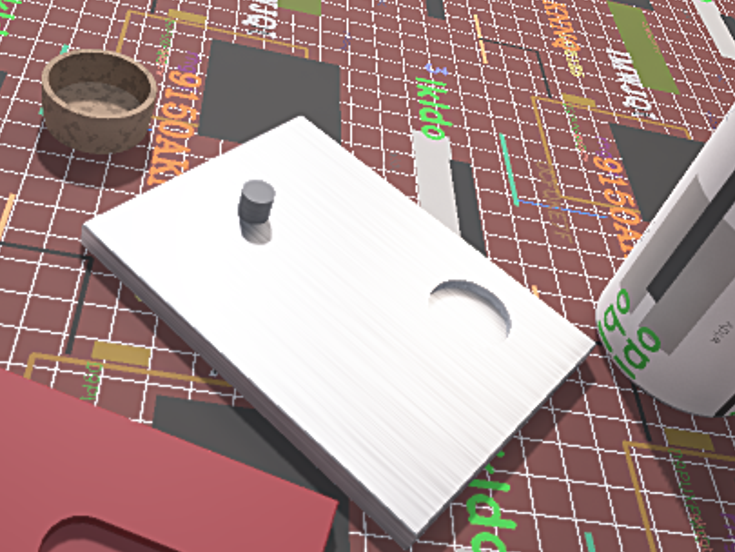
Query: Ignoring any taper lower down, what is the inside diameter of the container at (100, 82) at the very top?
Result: 38 millimeters
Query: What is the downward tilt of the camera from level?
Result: 44 degrees
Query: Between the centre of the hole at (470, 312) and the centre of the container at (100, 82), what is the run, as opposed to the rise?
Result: 163 millimeters
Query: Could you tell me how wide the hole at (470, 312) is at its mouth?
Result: 31 millimeters
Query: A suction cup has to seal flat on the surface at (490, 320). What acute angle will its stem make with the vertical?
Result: 1 degree
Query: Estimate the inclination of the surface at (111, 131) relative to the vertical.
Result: 3 degrees
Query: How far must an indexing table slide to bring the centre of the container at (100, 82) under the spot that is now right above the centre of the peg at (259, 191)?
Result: 79 millimeters
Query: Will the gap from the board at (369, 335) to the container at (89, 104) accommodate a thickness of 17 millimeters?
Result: Yes
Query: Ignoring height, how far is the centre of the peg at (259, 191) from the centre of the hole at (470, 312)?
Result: 86 millimeters
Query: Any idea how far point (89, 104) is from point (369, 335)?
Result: 147 millimeters
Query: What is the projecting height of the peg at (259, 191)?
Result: 11 millimeters
